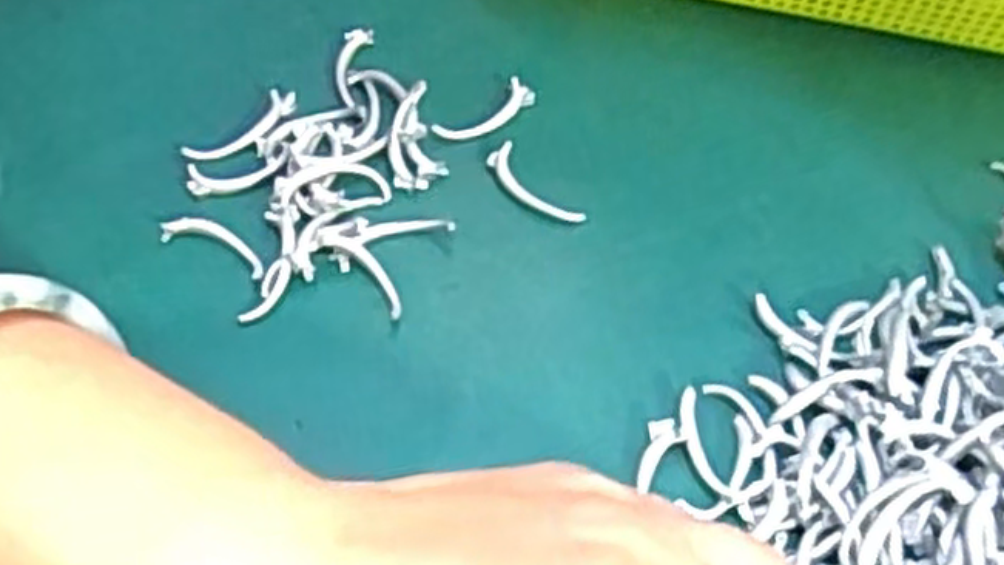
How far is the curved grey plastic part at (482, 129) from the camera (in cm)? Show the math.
Opposite edges: (441, 140), (531, 88)
Physical size ≈ 2.9 cm
Size in the image = √((531 - 441)² + (140 - 88)²) = 104 px
Focal length ≈ 1140 px
Distance = focal length × physical size / size in the image = 1140 × 2.9 / 104 = 31.8 cm
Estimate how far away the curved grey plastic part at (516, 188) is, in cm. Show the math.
Opposite edges: (500, 146), (579, 225)
Physical size ≈ 3.0 cm
Size in the image = √((579 - 500)² + (225 - 146)²) = 112 px
Distance = focal length × physical size / size in the image = 1140 × 3.0 / 112 = 30.5 cm
